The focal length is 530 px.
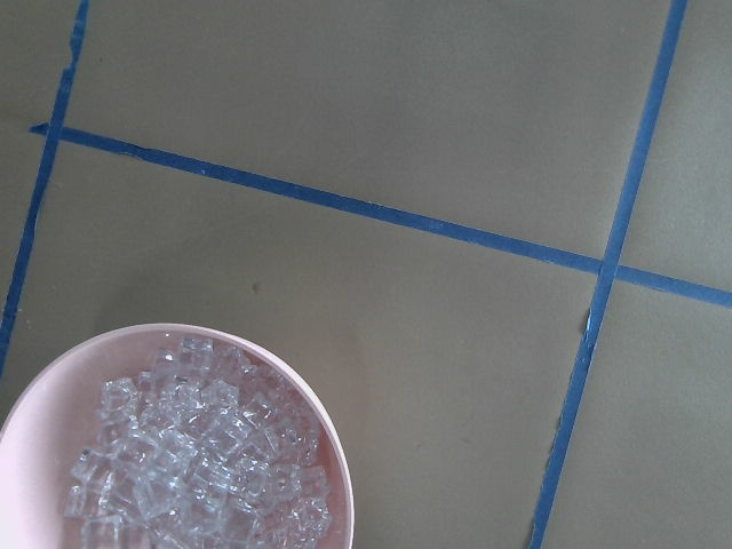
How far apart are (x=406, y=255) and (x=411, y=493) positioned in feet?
0.549

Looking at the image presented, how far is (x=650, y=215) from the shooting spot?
0.360 meters

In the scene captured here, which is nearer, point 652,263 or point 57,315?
point 652,263

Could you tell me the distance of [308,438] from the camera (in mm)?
338

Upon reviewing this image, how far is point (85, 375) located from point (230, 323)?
3.81 inches

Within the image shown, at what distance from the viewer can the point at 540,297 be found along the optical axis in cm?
36.5

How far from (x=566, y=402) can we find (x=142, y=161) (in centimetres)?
34.4

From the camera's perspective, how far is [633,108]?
1.181 feet

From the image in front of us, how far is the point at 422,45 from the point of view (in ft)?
1.205

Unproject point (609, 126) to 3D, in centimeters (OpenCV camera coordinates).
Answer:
(16.5, -10.0, 36.1)

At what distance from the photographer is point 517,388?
0.367m

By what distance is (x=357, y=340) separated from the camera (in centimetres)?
37.3

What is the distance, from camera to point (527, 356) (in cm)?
36.6

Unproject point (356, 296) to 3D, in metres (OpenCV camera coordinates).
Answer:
(-0.008, 0.017, 0.372)

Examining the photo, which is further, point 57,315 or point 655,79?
point 57,315

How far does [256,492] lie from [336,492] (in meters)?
0.052

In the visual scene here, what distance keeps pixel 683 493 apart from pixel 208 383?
33.0 centimetres

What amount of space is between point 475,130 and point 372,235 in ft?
0.332

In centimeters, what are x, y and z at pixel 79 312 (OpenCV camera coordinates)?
(-20.9, 2.9, 38.3)

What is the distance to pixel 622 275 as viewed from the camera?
36.2 cm
